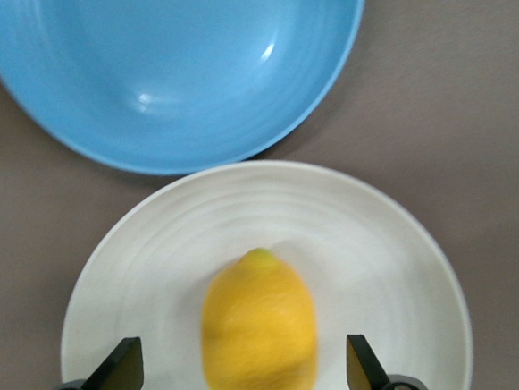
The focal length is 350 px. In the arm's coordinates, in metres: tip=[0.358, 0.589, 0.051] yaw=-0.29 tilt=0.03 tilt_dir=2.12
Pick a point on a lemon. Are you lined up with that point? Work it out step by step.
Lemon: pixel (258, 335)
Spot straight below the gripper: (246, 333)
Error right in the picture ≈ 0.007 m
Error up in the picture ≈ -0.001 m
Picture right, in the arm's axes = (cos(yaw), sin(yaw)) = (cos(-0.29), sin(-0.29)) = (0.958, -0.286)
Picture up, in the arm's axes = (-sin(yaw), cos(yaw)) = (0.286, 0.958)
Move = error right · picture right + error up · picture up = 0.007 · (0.958, -0.286) + (-0.001) · (0.286, 0.958) = (0.006, -0.003) m
Target = tip + move = (0.358, 0.589) + (0.006, -0.003) = (0.364, 0.586) m
Distance to move = √(0.006² + (-0.003)²) = 0.007 m
Lined up (within 0.02 m)? 0.007 < 0.02, so yes
